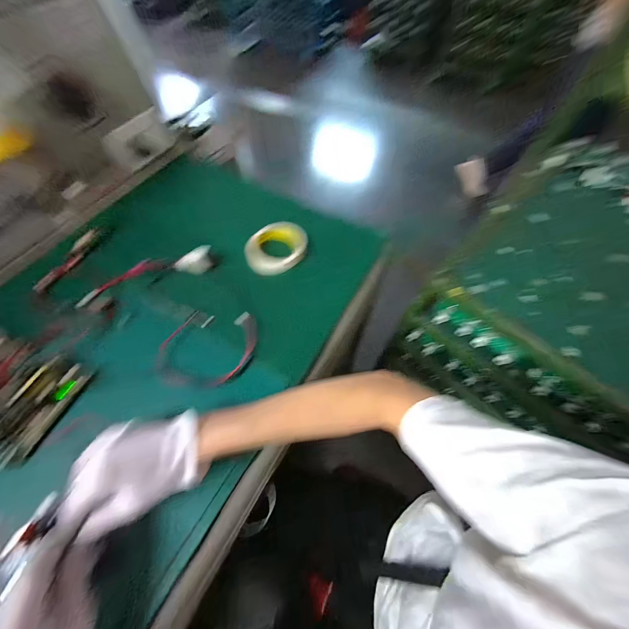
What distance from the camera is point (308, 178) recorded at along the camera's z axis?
223.5 cm

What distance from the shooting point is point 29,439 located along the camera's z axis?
35.7cm

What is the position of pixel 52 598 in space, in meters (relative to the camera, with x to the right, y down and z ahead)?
(-0.234, 0.254, 0.248)

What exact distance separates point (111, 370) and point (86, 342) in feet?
0.196

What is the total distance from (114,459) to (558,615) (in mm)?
368

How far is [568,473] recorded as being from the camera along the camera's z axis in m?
0.170

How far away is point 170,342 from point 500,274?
84.9 cm

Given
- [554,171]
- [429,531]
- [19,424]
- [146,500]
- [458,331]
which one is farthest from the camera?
[554,171]

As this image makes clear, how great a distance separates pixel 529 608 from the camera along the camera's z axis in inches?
7.07

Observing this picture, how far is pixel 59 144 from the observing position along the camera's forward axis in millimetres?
483

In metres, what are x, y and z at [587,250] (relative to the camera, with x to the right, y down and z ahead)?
(0.604, -0.142, 0.614)

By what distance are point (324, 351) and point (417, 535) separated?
0.331 metres

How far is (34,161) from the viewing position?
0.463 m

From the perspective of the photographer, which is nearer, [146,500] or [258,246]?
[146,500]

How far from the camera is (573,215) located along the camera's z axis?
620mm

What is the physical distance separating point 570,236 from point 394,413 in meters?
0.656

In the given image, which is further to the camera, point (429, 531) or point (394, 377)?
point (429, 531)

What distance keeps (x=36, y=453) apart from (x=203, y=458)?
0.251 metres

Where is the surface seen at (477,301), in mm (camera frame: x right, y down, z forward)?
(296, -24, 503)

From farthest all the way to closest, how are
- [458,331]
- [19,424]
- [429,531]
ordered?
[458,331], [429,531], [19,424]

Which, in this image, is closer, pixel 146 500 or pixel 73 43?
pixel 146 500

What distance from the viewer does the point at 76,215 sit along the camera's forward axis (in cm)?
51.5

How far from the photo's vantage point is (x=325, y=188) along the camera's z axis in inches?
87.58
